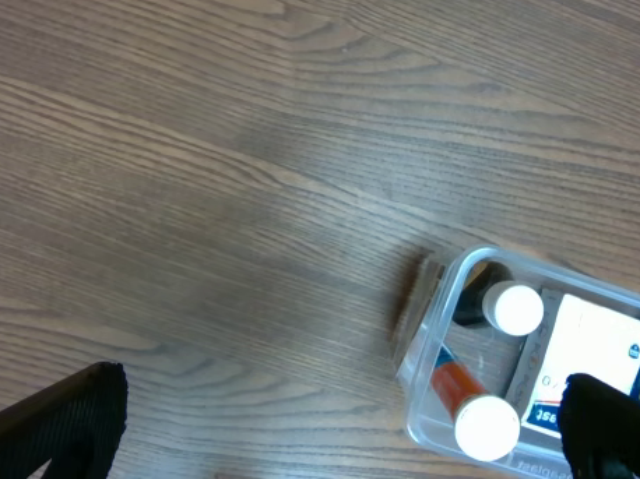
[INFO] fingertip plane to the container near (486, 351): 22.6 cm.
[INFO] the container near (486, 351) left or right of hand: Right.
